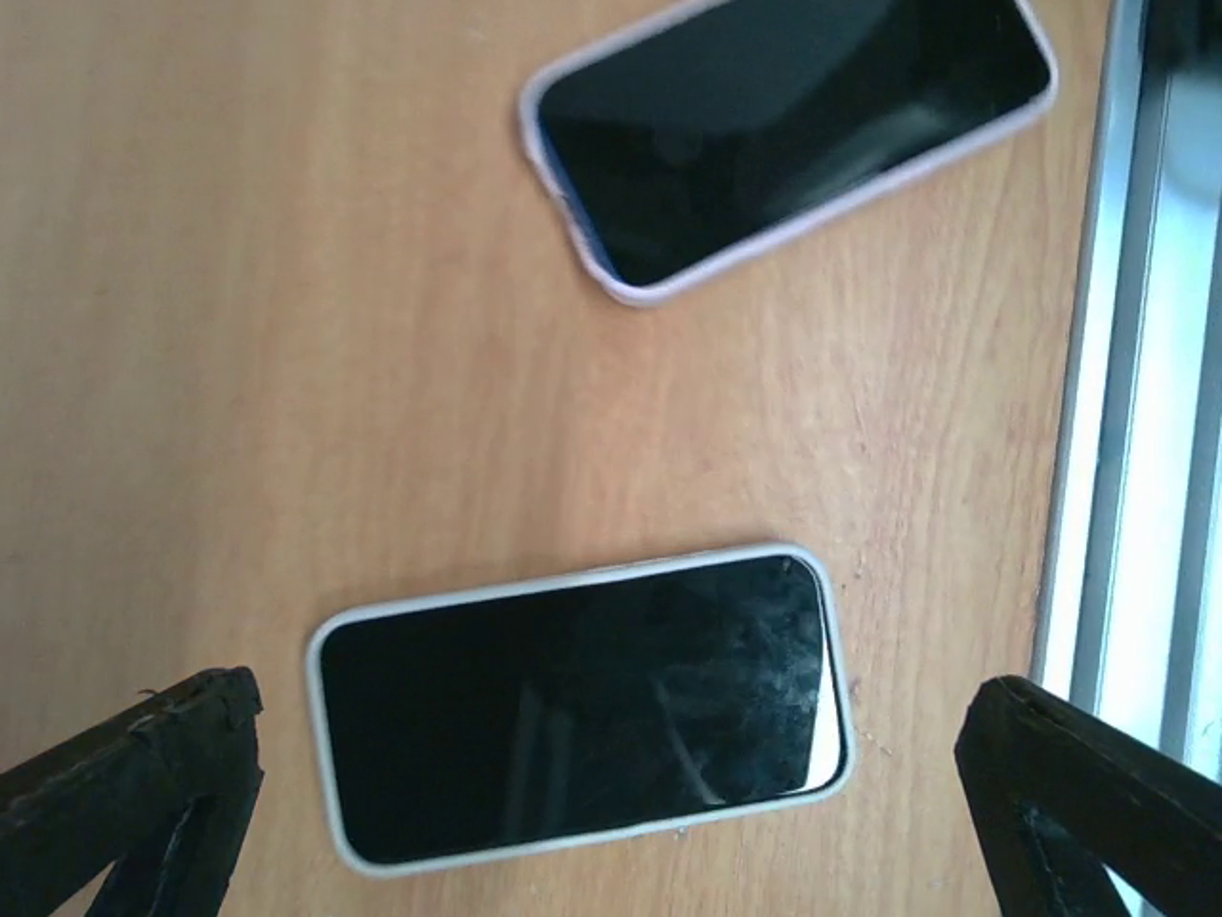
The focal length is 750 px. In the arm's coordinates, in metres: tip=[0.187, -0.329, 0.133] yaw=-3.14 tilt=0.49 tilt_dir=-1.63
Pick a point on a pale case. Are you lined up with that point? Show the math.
Pale case: pixel (571, 707)
Going straight down, the gripper lands at: (597, 585)
Offset right in the image ≈ -0.007 m
Offset up in the image ≈ -0.036 m
Image right, in the arm's axes = (cos(yaw), sin(yaw)) = (cos(-3.14), sin(-3.14)) = (-1.000, -0.002)
Image up, in the arm's axes = (-sin(yaw), cos(yaw)) = (0.002, -1.000)
Move = offset right * image right + offset up * image up = -0.007 * (-1.000, -0.002) + (-0.036) * (0.002, -1.000) = (0.007, 0.036) m
Target = tip + move = (0.187, -0.329) + (0.007, 0.036) = (0.194, -0.293) m
Length of the move = sqrt(0.007^2 + 0.036^2) = 0.037 m
Lined up (within 0.02 m)? 0.037 >= 0.02, so no
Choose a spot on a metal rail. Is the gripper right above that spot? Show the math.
Metal rail: pixel (1146, 383)
Going straight down, the gripper lands at: (597, 585)
Offset right in the image ≈ 0.170 m
Offset up in the image ≈ 0.063 m
Image right, in the arm's axes = (cos(yaw), sin(yaw)) = (cos(-3.14), sin(-3.14)) = (-1.000, -0.002)
Image up, in the arm's axes = (-sin(yaw), cos(yaw)) = (0.002, -1.000)
Move = offset right * image right + offset up * image up = 0.170 * (-1.000, -0.002) + 0.063 * (0.002, -1.000) = (-0.170, -0.063) m
Target = tip + move = (0.187, -0.329) + (-0.170, -0.063) = (0.017, -0.392) m
Length of the move = sqrt((-0.170)^2 + (-0.063)^2) = 0.181 m
Lined up (within 0.02 m)? 0.181 >= 0.02, so no
